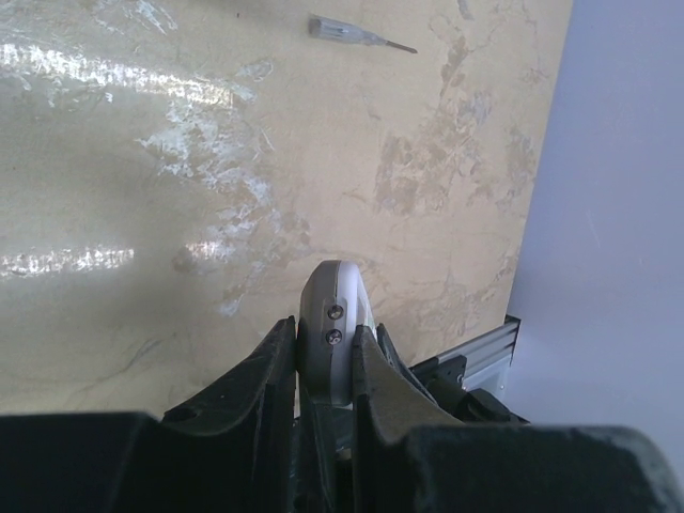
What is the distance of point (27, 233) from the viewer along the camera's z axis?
0.776ft

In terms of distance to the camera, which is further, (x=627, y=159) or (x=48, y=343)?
(x=627, y=159)

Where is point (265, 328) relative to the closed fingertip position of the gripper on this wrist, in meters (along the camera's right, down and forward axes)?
(-0.067, 0.038, 0.229)

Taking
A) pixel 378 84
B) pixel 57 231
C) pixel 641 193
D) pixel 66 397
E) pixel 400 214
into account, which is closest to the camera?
pixel 57 231

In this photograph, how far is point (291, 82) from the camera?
0.33 m

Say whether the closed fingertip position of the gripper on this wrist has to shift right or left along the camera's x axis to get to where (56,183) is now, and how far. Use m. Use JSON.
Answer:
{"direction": "left", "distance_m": 0.162}

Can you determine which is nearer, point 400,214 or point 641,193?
point 400,214

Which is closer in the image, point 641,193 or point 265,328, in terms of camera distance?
point 265,328

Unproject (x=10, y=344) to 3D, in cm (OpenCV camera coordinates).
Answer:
(-20.1, 5.0, 24.5)

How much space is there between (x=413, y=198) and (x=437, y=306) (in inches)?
6.96

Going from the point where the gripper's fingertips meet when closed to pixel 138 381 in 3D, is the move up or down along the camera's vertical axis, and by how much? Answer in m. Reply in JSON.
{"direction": "down", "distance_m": 0.065}

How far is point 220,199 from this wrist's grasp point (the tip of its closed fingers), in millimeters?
201

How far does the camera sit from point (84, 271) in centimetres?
26.3

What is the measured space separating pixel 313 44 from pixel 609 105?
0.53 metres

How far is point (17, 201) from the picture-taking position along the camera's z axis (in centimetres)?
23.0

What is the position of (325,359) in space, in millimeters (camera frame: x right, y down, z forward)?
(-7, 31, 129)

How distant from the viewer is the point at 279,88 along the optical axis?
0.32m

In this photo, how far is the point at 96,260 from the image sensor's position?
0.872ft

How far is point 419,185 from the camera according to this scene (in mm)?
478

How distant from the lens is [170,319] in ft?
1.02

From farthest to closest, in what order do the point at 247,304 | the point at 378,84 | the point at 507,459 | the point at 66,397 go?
the point at 378,84, the point at 247,304, the point at 66,397, the point at 507,459

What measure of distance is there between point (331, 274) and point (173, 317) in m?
0.22

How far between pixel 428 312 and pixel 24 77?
476 millimetres

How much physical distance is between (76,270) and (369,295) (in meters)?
0.29

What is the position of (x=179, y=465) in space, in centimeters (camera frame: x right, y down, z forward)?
(-1.9, 2.3, 4.6)

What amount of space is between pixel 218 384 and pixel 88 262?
8.80 inches

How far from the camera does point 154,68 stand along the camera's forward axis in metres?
0.26
